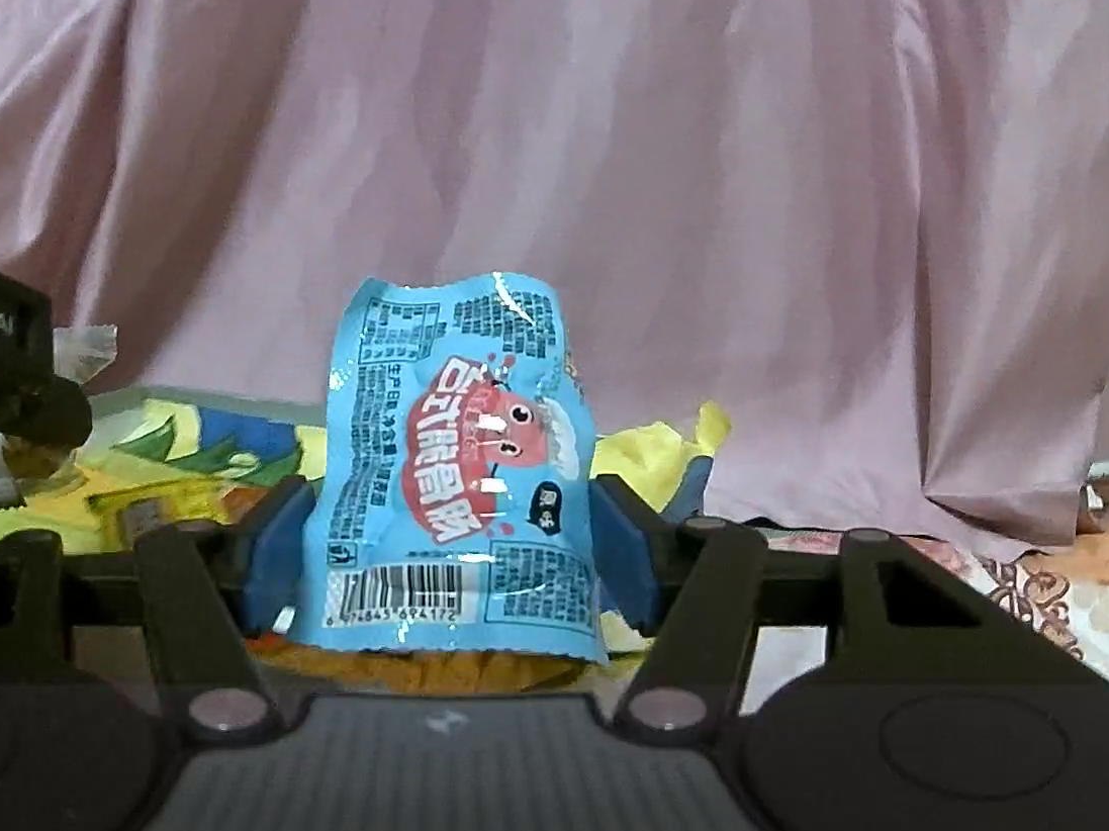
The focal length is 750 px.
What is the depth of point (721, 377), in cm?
48.2
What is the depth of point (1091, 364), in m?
0.407
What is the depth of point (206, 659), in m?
0.062
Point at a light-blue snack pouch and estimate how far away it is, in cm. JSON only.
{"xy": [448, 533], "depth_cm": 12.3}
